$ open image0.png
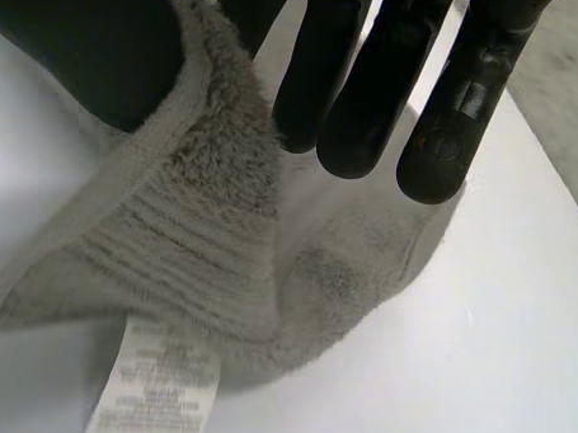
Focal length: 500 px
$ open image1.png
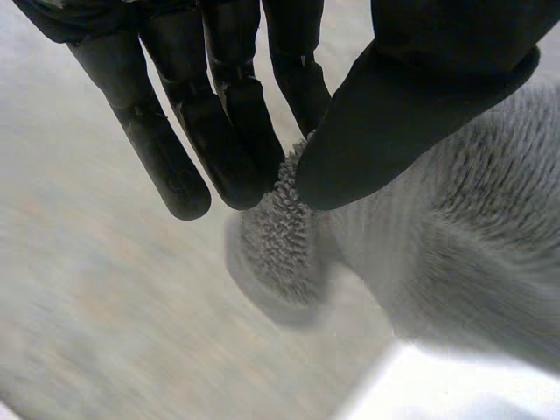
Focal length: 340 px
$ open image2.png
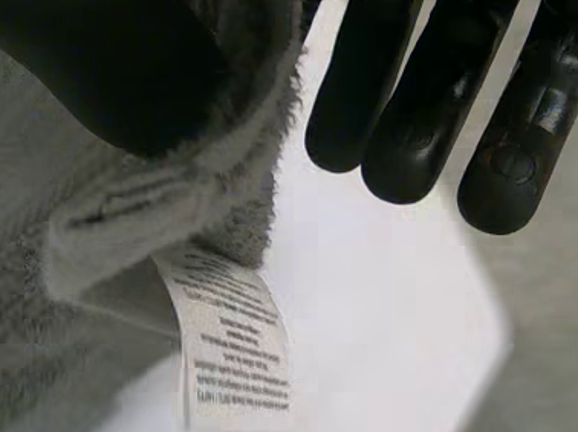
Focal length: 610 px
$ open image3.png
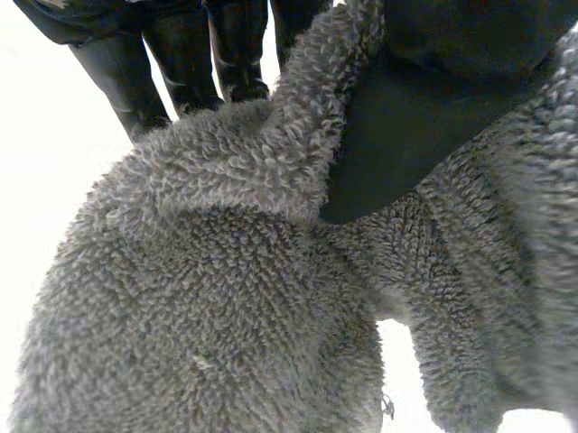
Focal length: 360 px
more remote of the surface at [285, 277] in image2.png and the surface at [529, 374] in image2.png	surface at [529, 374] in image2.png
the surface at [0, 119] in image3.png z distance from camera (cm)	54
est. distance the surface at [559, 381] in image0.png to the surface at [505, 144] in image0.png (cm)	25
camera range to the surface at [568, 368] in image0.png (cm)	45
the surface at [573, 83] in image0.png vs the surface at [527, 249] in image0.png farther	surface at [573, 83] in image0.png
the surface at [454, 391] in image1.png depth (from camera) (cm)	41
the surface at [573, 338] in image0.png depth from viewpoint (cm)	47
